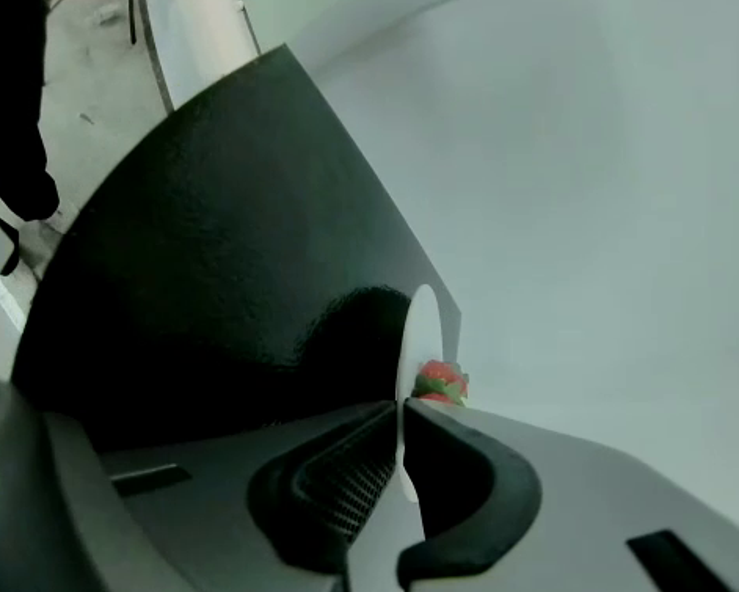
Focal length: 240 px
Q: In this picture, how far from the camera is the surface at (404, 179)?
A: 47.9 cm
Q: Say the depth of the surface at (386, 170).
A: 48.5 cm
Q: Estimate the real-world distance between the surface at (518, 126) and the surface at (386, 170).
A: 28.5 cm
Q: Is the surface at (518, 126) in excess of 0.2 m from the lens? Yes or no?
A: Yes
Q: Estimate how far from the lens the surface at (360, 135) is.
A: 46.3 cm
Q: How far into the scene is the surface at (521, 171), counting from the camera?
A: 34.9 cm
